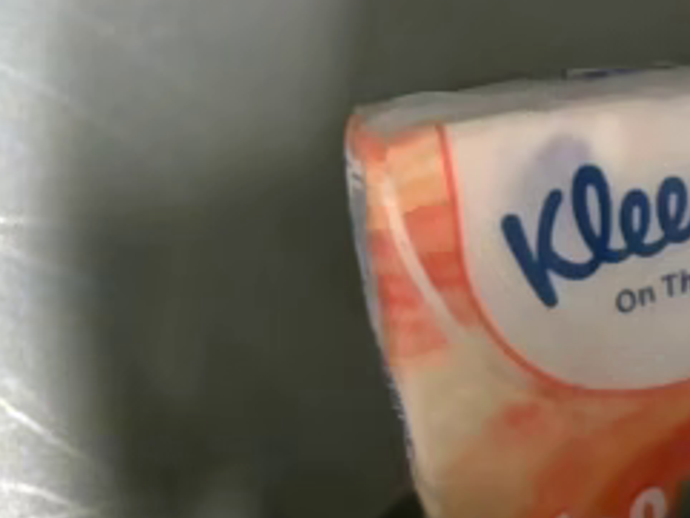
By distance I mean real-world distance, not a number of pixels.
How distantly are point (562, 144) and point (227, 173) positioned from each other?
0.131 feet

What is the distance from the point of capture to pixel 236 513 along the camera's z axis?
4.08 inches

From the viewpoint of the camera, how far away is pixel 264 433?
0.102m

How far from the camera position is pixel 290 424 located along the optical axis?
102mm

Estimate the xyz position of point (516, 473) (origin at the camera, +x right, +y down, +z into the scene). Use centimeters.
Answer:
(1.3, 1.7, 7.2)

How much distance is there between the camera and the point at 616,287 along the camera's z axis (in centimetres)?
6.9

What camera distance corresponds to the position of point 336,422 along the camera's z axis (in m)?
0.103

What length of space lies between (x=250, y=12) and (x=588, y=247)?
0.043 m

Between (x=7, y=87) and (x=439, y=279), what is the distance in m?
0.047

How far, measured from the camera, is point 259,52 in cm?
9.4

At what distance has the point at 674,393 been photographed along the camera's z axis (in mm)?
72

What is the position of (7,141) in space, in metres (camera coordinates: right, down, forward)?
(-0.030, -0.011, 0.094)

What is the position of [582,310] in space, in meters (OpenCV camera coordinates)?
(0.018, 0.004, 0.069)

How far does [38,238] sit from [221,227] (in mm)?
16

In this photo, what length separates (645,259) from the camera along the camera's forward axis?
0.226 feet

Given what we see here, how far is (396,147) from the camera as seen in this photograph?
0.218 feet

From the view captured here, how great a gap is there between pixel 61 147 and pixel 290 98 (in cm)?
2.1
